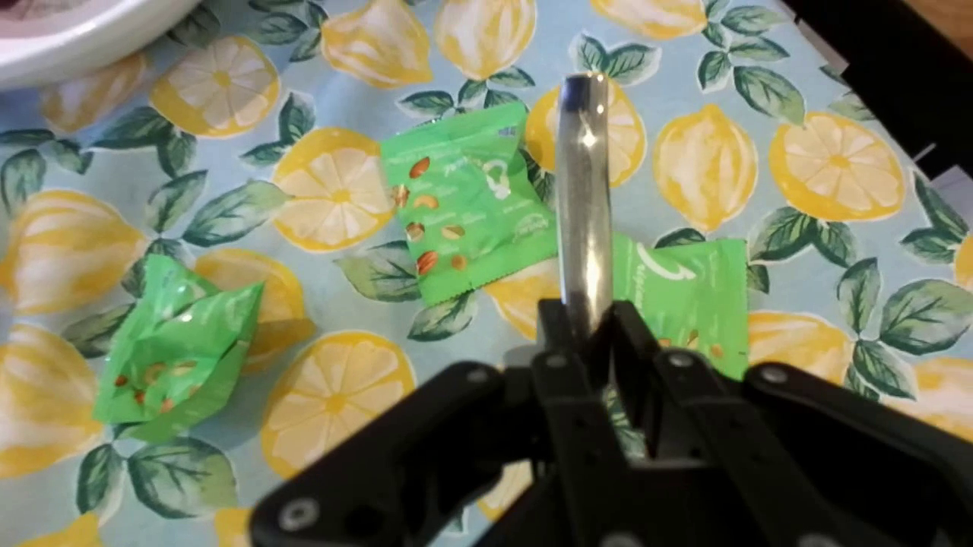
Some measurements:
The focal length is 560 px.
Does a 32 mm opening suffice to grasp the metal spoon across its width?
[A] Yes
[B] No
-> [A]
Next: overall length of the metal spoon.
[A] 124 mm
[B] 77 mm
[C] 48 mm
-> [B]
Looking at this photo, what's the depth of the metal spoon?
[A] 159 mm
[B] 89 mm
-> [A]
